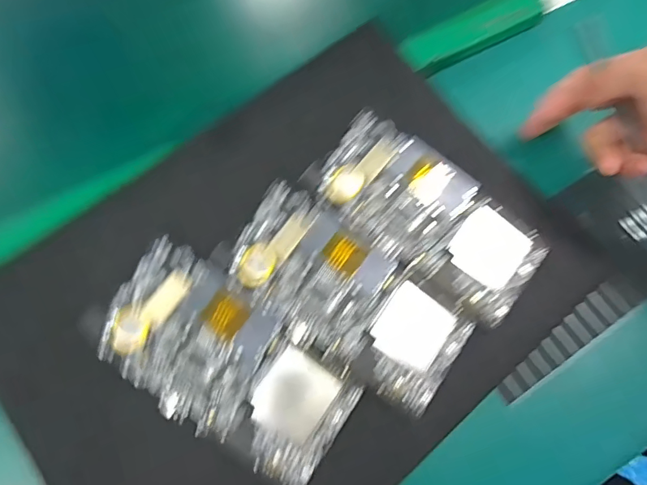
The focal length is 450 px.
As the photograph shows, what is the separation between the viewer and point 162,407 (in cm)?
25.2

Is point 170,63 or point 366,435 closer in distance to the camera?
point 366,435

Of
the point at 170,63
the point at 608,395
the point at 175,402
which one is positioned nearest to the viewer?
the point at 175,402

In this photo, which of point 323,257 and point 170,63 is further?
point 170,63

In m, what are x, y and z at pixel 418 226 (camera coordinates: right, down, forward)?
(0.063, -0.010, 0.295)

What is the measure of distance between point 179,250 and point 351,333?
0.12 metres

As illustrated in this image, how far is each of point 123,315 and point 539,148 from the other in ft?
1.07

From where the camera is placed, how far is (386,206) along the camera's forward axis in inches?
11.64

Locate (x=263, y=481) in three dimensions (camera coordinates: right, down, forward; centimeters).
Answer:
(-3.3, 13.1, 24.6)

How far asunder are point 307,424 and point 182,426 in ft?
0.23

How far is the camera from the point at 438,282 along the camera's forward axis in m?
0.28

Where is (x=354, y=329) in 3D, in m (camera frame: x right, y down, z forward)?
(0.019, 0.053, 0.273)

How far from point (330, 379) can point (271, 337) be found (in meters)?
0.04

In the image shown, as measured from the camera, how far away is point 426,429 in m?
0.26

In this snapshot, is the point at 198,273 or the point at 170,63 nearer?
the point at 198,273

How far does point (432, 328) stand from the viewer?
273 millimetres

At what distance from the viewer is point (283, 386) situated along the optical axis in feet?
0.84

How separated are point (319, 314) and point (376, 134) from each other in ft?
0.43

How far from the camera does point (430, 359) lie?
268mm

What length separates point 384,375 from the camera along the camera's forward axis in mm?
266

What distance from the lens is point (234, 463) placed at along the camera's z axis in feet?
0.81

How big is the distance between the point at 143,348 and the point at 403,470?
16.5 cm

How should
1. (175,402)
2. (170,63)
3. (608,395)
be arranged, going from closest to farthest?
1. (175,402)
2. (608,395)
3. (170,63)
